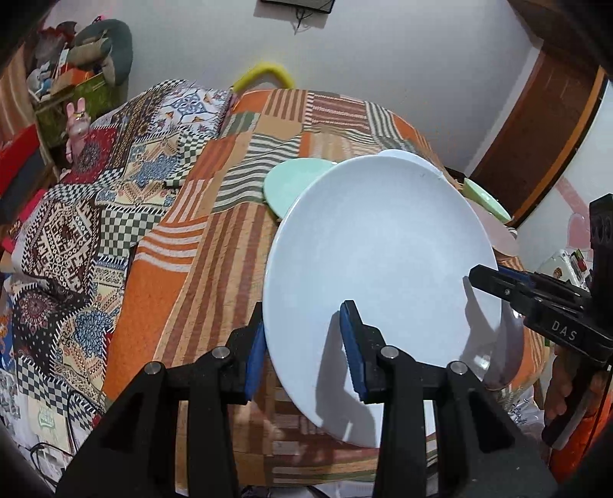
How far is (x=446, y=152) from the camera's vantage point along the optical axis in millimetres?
1812

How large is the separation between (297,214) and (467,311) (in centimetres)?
15.2

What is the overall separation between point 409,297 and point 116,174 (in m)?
0.66

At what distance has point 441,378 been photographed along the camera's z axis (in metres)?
0.07

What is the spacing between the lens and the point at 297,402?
0.09 m

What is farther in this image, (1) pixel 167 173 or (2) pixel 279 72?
(2) pixel 279 72

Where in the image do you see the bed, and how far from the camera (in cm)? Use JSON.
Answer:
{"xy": [199, 245], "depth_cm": 28.4}

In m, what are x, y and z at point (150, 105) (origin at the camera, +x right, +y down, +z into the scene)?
(-0.461, -0.416, 0.483)

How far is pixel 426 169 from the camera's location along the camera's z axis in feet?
0.52

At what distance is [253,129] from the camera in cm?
50.6

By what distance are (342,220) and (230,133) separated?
0.49 metres

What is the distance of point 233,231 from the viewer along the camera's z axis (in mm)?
272

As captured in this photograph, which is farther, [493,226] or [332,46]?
[332,46]

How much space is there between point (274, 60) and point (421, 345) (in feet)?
4.96

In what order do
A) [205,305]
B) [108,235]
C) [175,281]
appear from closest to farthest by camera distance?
[205,305]
[175,281]
[108,235]

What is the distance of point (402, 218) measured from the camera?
157 mm

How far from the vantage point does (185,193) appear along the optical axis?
0.38 m

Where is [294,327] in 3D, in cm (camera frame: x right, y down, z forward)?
(-0.6, 3.8, 10.6)
